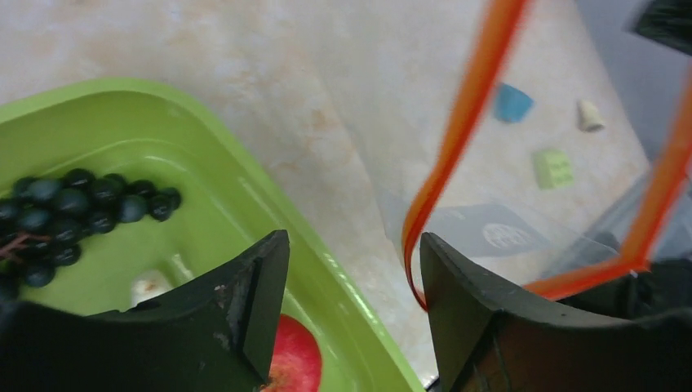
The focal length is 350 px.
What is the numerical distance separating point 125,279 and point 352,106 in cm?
24.1

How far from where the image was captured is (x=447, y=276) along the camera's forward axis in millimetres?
102

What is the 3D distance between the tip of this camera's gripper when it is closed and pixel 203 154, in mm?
157

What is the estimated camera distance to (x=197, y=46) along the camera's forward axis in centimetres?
29.8

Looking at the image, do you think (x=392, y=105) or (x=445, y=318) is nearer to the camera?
(x=445, y=318)

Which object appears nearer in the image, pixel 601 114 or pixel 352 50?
pixel 352 50

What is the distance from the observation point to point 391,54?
0.369 metres

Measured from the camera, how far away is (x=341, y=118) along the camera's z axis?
0.340 meters

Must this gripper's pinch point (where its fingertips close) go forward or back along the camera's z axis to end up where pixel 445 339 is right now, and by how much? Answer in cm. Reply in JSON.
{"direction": "back", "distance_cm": 4.5}

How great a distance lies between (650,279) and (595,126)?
0.220 meters

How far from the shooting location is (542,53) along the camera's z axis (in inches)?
17.91

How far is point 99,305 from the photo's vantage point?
0.252m

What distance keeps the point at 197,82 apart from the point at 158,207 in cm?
11.5

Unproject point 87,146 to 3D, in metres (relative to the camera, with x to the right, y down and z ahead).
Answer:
(-0.180, -0.034, 0.238)

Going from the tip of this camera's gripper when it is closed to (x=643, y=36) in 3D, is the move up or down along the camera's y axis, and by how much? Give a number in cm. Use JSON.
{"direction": "up", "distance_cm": 8.6}

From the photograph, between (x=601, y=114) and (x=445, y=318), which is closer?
(x=445, y=318)

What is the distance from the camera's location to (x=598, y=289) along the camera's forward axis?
373 millimetres

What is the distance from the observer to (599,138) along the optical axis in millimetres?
478

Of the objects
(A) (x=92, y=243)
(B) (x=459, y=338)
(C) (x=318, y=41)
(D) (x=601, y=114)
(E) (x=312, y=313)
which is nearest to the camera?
(B) (x=459, y=338)

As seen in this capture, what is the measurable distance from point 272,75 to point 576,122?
39.8cm

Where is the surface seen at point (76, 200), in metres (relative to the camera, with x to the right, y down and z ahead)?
(-0.170, 0.003, 0.216)

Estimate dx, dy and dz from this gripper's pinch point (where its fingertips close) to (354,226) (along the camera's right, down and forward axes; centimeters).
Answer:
(0.3, 0.9, 18.5)

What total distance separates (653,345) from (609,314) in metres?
0.412

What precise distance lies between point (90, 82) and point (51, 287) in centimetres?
14.8

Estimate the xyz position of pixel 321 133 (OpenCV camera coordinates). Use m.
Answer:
(-0.029, -0.059, 0.331)

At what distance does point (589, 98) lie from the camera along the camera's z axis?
480 mm

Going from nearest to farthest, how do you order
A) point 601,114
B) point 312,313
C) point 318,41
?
1. point 312,313
2. point 318,41
3. point 601,114
